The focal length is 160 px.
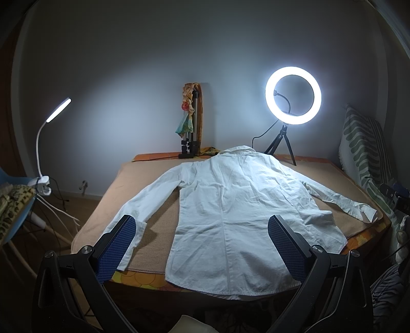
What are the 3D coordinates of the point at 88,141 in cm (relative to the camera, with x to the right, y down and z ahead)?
(-66.8, -16.2, 74.2)

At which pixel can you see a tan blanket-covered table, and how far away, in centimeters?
(164,220), 38.7 centimeters

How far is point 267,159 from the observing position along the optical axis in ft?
2.17

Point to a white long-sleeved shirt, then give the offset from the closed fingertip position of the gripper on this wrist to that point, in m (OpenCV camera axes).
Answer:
(238, 205), offset (0.104, 0.069, 0.302)

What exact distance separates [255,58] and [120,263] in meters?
0.88

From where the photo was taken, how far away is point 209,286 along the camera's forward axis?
232 millimetres

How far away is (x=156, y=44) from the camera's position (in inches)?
20.97

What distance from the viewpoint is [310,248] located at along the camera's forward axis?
0.212ft

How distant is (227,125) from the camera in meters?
0.74

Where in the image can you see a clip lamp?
(59,109)

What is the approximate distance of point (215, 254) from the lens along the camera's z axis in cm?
29.6

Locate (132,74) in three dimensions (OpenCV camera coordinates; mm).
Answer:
(-329, -446, 596)

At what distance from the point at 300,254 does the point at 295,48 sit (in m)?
0.90

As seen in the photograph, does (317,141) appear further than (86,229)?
Yes

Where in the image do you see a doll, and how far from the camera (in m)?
[191,123], 0.664 m

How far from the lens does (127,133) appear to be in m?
0.73

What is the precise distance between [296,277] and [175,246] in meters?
0.30

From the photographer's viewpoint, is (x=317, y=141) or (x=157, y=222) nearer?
(x=157, y=222)

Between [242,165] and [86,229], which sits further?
[242,165]

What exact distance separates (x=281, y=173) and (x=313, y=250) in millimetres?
598

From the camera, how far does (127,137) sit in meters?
0.74
